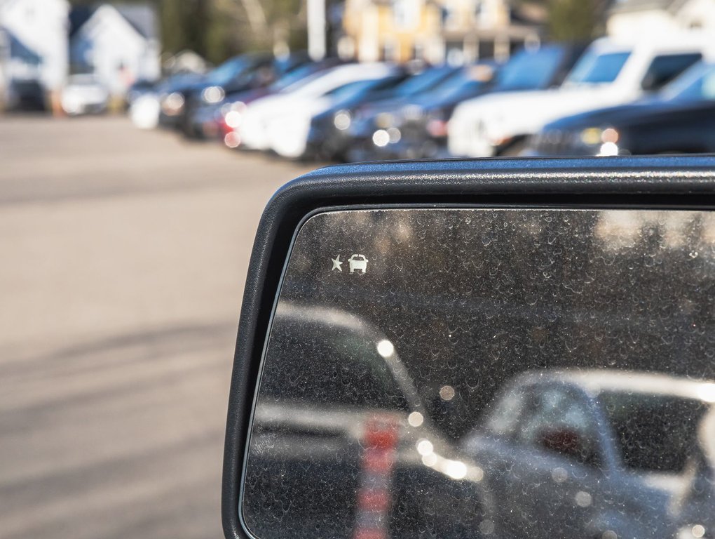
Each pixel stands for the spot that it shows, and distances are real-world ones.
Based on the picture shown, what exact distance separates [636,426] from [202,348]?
6.33 metres

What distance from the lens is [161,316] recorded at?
8578 mm

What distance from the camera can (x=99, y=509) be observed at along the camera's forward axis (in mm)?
4609

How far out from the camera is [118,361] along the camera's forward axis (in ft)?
23.4

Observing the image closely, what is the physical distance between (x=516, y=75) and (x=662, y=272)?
55.1 ft

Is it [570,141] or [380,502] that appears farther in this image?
[570,141]

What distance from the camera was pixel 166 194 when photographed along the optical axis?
17.6 m

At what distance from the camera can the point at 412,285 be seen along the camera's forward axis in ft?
4.99

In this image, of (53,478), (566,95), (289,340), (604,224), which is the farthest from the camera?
(566,95)

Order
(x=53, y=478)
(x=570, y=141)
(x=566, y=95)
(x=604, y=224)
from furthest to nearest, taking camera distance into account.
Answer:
(x=566, y=95), (x=570, y=141), (x=53, y=478), (x=604, y=224)

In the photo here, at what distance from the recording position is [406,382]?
5.06 feet

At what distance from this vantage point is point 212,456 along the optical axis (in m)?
5.36

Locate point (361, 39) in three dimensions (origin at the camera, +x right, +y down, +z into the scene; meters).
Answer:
(0.24, -14.47, 65.94)

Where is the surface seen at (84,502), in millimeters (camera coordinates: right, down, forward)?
(-1230, 1047, 4711)

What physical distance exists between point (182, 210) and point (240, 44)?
5748 cm

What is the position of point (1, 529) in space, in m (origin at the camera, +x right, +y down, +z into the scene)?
(-1.50, 1.10, 4.41)

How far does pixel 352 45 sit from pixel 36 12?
81.7ft

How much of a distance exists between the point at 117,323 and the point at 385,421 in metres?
7.04

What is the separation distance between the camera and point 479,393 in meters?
1.45

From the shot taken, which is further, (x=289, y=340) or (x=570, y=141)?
(x=570, y=141)

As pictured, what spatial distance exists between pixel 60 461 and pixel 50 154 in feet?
74.3

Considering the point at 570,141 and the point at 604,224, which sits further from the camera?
the point at 570,141

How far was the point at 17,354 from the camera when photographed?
24.1 feet
